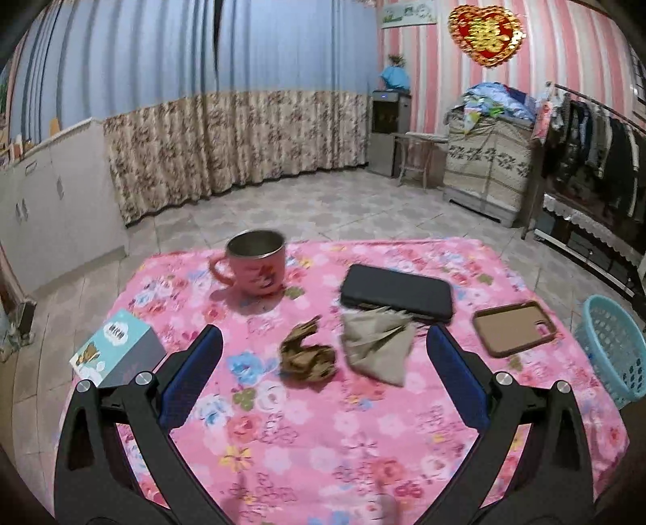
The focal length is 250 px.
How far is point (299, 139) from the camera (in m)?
2.402
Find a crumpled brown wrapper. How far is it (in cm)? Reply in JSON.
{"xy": [307, 356], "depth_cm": 22.0}
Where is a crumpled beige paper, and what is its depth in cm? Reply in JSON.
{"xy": [377, 347], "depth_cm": 24.1}
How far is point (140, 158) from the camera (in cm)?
151.4
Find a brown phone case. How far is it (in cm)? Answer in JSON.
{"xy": [516, 328], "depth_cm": 25.8}
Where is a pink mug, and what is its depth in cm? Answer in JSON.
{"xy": [254, 262], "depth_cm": 28.7}
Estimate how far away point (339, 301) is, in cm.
32.2
